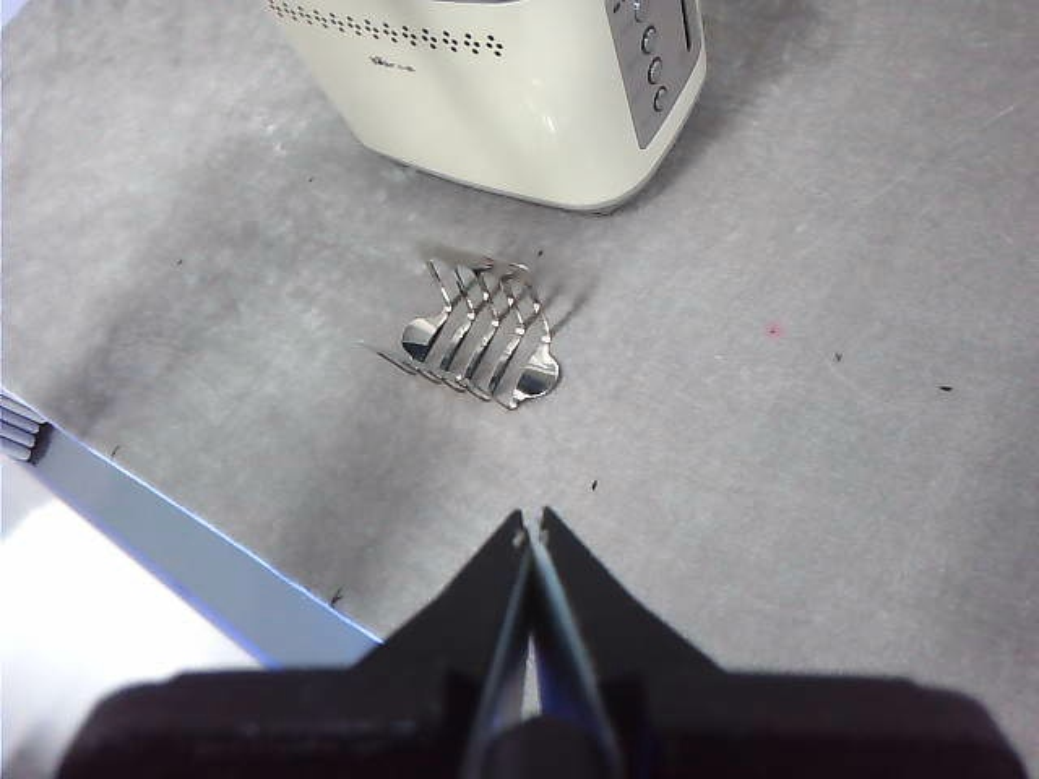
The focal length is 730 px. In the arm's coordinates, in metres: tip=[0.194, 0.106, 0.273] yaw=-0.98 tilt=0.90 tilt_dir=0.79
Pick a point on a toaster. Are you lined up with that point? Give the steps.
Toaster: pixel (543, 101)
Going straight down, the gripper lands at: (666, 712)
Offset right in the image ≈ -0.031 m
Offset up in the image ≈ 0.282 m
Image right, in the arm's axes = (cos(yaw), sin(yaw)) = (cos(-0.98), sin(-0.98)) = (0.557, -0.830)
Image up, in the arm's axes = (-sin(yaw), cos(yaw)) = (0.830, 0.557)
Move = offset right · image right + offset up · image up = -0.031 · (0.557, -0.830) + 0.282 · (0.830, 0.557) = (0.217, 0.183) m
New position = tip + move = (0.194, 0.106) + (0.217, 0.183) = (0.411, 0.289) m
Distance to move = √(0.217² + 0.183²) = 0.284 m
Lined up (within 0.02 m)? 0.284 ≥ 0.02, so no
